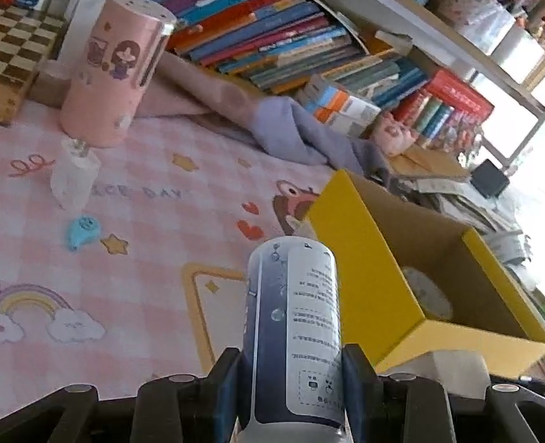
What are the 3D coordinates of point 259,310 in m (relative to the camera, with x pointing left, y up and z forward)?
(0.004, -0.026, 0.139)

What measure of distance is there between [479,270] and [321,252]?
19.42 inches

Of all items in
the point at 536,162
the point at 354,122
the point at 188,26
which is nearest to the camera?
the point at 188,26

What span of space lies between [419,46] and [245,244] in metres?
0.806

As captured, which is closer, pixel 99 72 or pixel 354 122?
pixel 99 72

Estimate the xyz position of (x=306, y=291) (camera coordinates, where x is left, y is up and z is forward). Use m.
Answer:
(-0.010, -0.021, 0.142)

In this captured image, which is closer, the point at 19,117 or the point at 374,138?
the point at 19,117

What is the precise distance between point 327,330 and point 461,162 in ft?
3.192

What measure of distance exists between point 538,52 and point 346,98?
0.434 metres

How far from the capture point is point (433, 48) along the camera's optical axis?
108.9cm

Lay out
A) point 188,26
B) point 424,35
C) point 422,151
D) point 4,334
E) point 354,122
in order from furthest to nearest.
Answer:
point 424,35, point 422,151, point 354,122, point 188,26, point 4,334

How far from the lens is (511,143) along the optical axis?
3.571 ft

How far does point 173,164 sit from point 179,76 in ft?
0.514

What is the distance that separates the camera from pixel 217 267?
465 mm

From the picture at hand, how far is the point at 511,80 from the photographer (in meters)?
0.866

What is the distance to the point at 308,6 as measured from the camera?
76.8cm

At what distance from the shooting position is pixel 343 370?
0.125 metres

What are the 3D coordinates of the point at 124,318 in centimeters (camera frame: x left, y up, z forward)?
(11.7, -7.5, 35.5)

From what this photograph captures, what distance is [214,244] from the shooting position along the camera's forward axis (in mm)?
492

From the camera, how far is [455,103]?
999mm

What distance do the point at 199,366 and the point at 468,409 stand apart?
296mm

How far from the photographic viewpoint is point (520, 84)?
95.3 cm

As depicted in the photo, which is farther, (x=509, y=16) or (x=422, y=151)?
(x=422, y=151)
